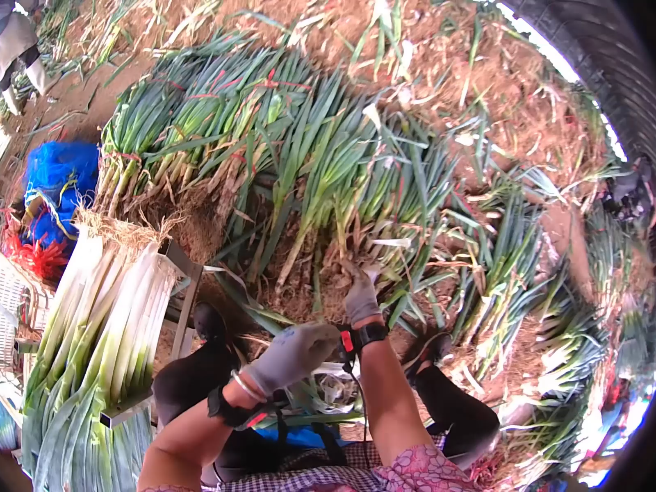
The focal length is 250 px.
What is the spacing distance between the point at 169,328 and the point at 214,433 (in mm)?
542

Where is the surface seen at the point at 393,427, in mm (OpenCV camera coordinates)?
(95, 243, 266)

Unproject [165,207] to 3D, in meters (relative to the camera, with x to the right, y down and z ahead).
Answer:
(-0.488, -0.115, 0.641)

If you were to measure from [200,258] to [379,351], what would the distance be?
0.54 meters

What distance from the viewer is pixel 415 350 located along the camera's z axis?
74.8 centimetres

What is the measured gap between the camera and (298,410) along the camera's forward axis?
0.61 metres

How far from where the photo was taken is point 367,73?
1101mm

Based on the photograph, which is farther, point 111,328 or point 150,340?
point 150,340

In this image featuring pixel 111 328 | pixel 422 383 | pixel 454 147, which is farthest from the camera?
pixel 454 147

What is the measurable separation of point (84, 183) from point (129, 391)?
2.413 feet

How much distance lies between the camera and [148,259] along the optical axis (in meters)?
0.36

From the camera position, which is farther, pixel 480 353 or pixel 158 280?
pixel 480 353

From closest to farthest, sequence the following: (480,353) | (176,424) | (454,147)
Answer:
1. (176,424)
2. (480,353)
3. (454,147)

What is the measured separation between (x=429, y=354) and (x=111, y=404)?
828 millimetres

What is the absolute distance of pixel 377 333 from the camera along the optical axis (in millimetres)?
410

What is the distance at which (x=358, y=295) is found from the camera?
46.3cm

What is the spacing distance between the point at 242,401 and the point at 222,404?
2.7 centimetres

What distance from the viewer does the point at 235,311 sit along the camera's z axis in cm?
68.5

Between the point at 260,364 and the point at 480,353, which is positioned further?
the point at 480,353

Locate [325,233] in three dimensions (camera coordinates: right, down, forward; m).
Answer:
(-0.007, -0.038, 0.773)

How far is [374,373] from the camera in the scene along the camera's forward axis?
372mm

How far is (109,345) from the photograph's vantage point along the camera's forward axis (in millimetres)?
278

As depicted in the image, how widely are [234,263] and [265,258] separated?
97 millimetres
